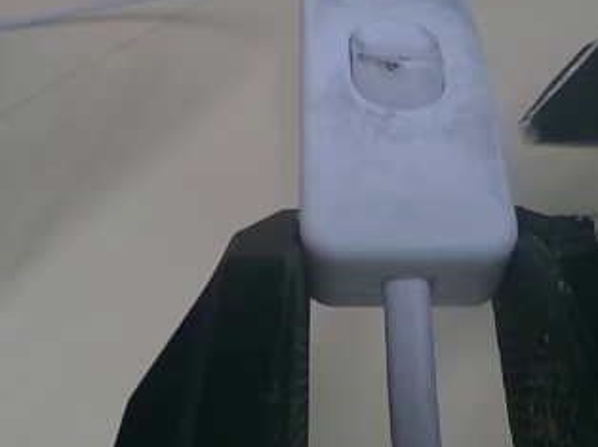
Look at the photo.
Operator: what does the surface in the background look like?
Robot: it's a plain, pale beige or off-white surface.
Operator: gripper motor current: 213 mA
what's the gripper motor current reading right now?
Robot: the gripper motor current is 213 mA.
Operator: Estimate the real-world distance between the switch near (x=400, y=113) and pixel (x=185, y=126). Measure in cm. No need to be exact.
Robot: Estimated: 24 centimeters.
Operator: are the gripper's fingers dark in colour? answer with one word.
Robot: yes
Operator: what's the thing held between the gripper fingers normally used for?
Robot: turning something on or off
Operator: is the switch near (x=400, y=113) nearer to camera compared to pixel (x=10, y=295)
Write 1 for yes and 0 for no.
Robot: 1
